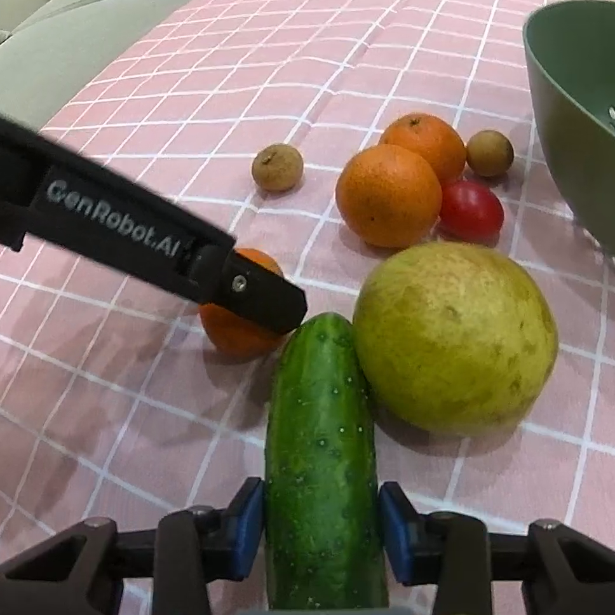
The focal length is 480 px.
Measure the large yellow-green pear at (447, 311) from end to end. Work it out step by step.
True size ≈ 6.1 cm
Endpoints: (428, 243), (482, 431)
Apparent size = √((482 − 428)² + (431 − 243)²) = 196 px
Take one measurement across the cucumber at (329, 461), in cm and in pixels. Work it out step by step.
True size ≈ 3.0 cm
Endpoints: (265, 464), (374, 459)
Apparent size = √((374 − 265)² + (464 − 459)²) = 109 px
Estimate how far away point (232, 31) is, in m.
0.364
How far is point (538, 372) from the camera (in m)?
0.132
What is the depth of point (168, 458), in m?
0.192
